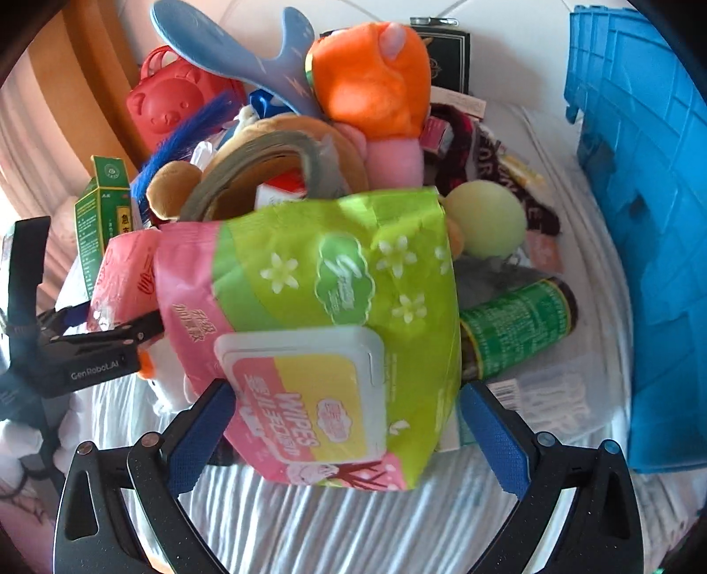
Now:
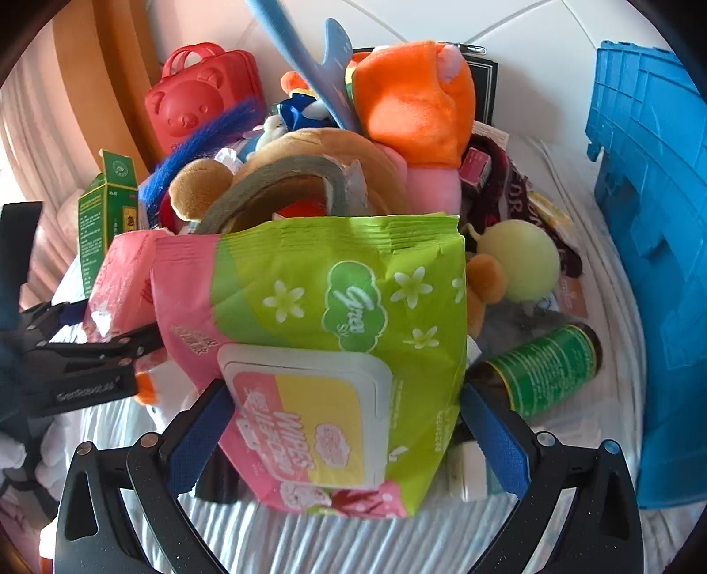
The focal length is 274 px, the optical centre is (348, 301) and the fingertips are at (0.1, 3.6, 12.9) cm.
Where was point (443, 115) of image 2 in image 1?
[392, 90]
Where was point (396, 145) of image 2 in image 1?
[354, 122]
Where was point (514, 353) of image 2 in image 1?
[481, 306]
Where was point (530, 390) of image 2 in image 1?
[497, 342]
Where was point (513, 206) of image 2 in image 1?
[484, 170]
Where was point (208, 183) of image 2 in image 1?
[179, 184]
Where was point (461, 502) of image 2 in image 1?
[445, 457]
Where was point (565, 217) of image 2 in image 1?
[537, 177]
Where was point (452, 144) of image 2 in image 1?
[405, 116]
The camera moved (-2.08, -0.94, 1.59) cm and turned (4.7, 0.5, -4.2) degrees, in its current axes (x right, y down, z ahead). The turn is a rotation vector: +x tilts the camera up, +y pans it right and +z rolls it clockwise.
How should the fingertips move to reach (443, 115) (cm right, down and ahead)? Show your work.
In image 1: (392, 90)
Lens distortion: too large to triangulate
Depth ≈ 13.2 cm
Right of the camera ≈ 5.8 cm
Down from the camera ≈ -11.4 cm
From the fingertips = (right, down, depth) − fingertips = (5.8, -11.4, 13.2) − (0.1, 3.6, 12.9) = (5.7, -15.0, 0.3) cm
If I closed now, would that point be between the fingertips? no
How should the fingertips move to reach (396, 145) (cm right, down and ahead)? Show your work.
In image 1: (354, 122)
Lens distortion: too large to triangulate
Depth ≈ 15.8 cm
Right of the camera ≈ 3.1 cm
Down from the camera ≈ -10.4 cm
From the fingertips = (right, down, depth) − fingertips = (3.1, -10.4, 15.8) − (0.1, 3.6, 12.9) = (3.0, -14.0, 2.9) cm
If I closed now, would that point be between the fingertips? no
